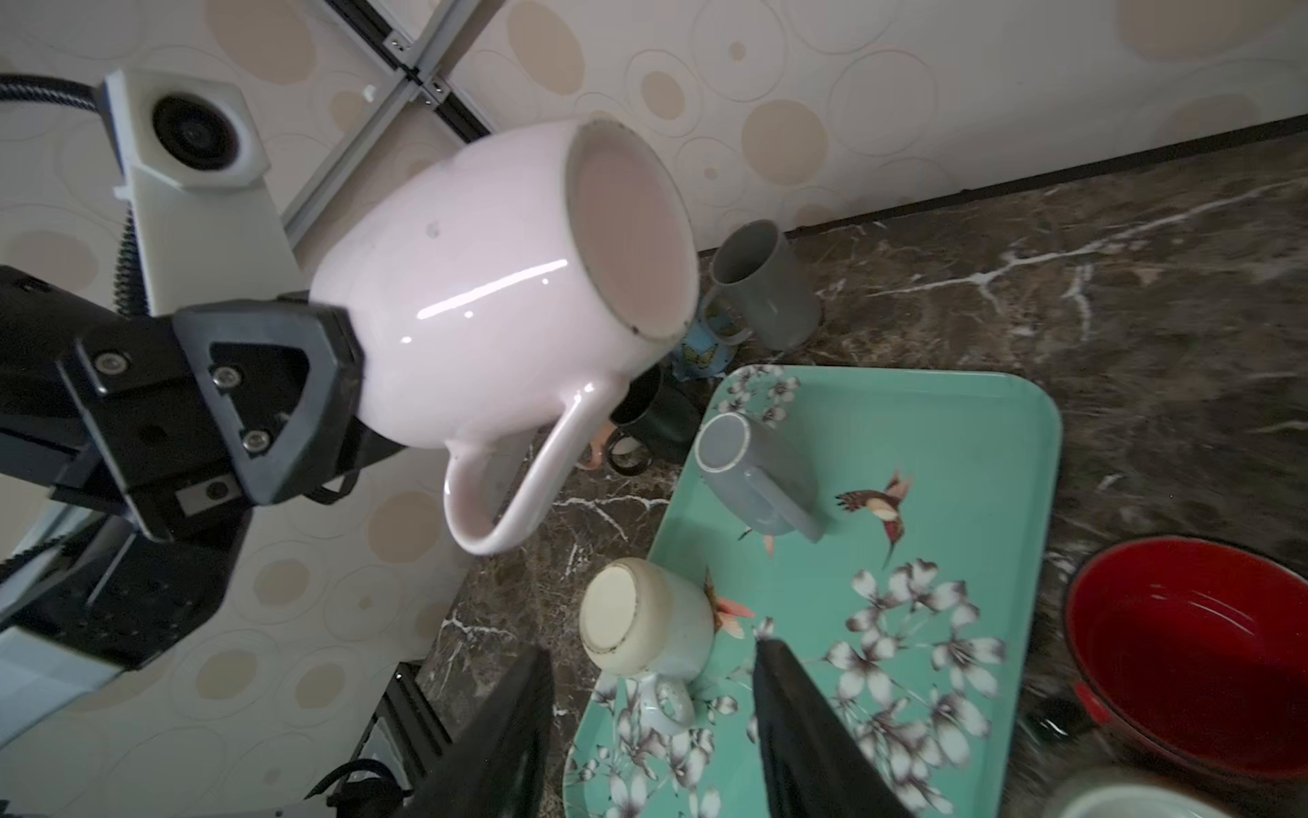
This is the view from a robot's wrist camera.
Question: I'm curious how wide the grey mug at column 756, row 472 is. Roughly is fine.
Answer: 0.07m

Question: closer one? the white mug at column 515, row 279 / the grey mug at column 756, row 472
Answer: the white mug

Question: How far is the grey mug at column 756, row 472 away from the white mug at column 515, row 279? Roughly is fine.
Answer: 0.29m

Question: The length of the white mug at column 515, row 279 is what? Roughly is fine.
Answer: 0.11m

